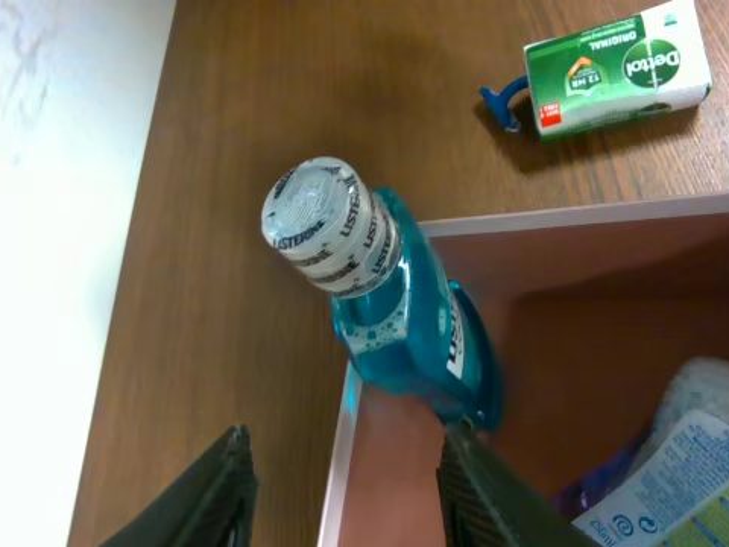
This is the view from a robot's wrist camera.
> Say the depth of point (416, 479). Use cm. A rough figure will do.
roughly 26 cm
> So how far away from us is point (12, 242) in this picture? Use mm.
roughly 374 mm
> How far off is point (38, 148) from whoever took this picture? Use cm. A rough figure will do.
roughly 42 cm
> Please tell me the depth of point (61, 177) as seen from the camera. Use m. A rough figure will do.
roughly 0.43 m
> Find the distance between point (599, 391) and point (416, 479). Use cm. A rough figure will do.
roughly 10 cm
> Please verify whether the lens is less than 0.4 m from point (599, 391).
yes
